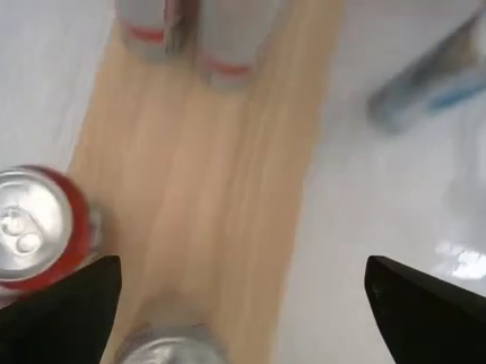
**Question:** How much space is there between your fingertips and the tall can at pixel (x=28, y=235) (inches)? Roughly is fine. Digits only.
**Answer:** 4

